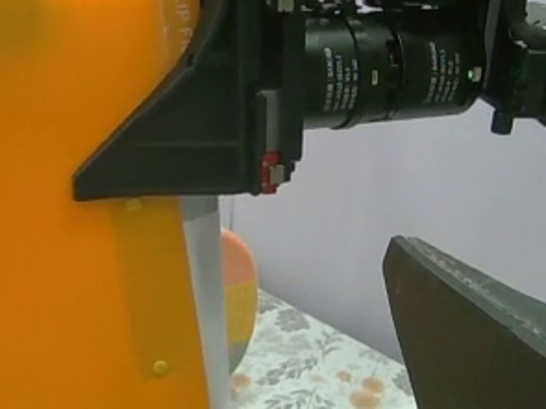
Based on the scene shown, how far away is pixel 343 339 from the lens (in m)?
1.086

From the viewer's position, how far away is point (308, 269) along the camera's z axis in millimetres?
1176

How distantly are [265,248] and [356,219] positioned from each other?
0.195 metres

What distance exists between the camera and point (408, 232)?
1.043 m

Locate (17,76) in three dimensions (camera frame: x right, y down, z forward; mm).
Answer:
(-110, -55, 301)

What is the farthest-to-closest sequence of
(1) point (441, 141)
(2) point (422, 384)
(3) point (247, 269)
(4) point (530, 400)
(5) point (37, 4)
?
(1) point (441, 141), (3) point (247, 269), (5) point (37, 4), (2) point (422, 384), (4) point (530, 400)

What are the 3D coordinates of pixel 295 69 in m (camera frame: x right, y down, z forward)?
(0.009, -0.059, 0.321)

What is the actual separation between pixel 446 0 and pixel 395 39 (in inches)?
1.46

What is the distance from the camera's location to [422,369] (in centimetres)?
13.5

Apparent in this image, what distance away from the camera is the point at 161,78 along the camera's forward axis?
1.083 ft

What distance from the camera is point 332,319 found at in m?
1.166

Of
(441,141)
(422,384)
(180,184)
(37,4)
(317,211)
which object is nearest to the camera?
(422,384)

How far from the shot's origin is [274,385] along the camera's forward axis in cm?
96.3

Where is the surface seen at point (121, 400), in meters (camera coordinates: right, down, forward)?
(-0.076, 0.098, 0.362)

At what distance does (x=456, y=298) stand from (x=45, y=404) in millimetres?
278

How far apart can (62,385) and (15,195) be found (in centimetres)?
9.9

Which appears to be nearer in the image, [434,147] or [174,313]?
[174,313]

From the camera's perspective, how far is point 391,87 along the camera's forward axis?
0.353 meters

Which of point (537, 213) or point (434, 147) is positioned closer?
point (537, 213)

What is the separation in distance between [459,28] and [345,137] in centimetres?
71.0

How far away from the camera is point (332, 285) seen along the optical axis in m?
1.152

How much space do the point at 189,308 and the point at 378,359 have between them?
730 mm

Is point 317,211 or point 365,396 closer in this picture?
point 365,396
